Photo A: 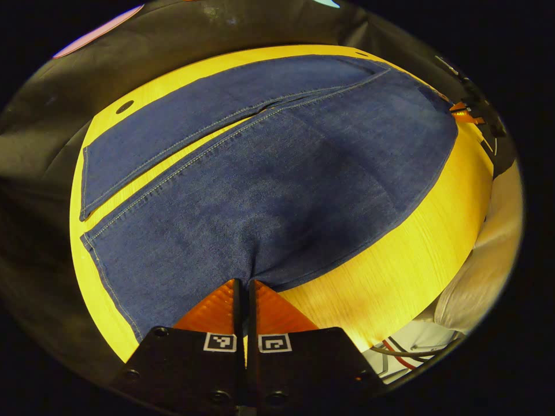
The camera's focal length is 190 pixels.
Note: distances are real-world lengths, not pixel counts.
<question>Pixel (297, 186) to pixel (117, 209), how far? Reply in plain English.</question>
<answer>They're about 21.5 cm apart.</answer>
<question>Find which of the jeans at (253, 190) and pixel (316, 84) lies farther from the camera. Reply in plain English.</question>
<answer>Pixel (316, 84) is further away.</answer>
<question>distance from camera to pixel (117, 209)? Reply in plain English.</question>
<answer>16.5 cm from the camera.</answer>
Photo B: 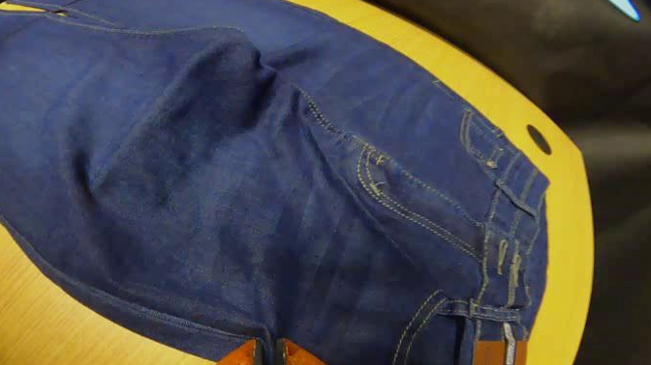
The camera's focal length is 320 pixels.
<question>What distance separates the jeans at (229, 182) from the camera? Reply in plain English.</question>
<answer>It's roughly 17.2 cm from the lens.</answer>
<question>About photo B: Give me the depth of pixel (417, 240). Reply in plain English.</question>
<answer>That's 19.1 cm.</answer>
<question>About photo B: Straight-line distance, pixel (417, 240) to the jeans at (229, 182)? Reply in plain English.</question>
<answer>That's roughly 12.4 cm.</answer>
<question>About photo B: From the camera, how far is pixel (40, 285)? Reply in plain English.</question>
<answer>The camera is 10.7 cm from pixel (40, 285).</answer>
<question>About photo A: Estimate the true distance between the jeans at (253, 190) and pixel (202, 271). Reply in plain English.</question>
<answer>It's about 9.4 cm.</answer>
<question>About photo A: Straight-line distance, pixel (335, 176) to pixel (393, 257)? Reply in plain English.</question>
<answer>I get 10.5 cm.</answer>
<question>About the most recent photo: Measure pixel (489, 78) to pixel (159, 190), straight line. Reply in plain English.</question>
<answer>Just about 50.2 cm.</answer>
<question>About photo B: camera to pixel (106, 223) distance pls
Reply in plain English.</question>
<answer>Somewhere near 13.6 cm.</answer>
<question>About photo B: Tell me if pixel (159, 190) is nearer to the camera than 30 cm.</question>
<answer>yes</answer>
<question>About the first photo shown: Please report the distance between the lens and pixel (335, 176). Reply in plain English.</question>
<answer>Somewhere near 16.9 cm.</answer>
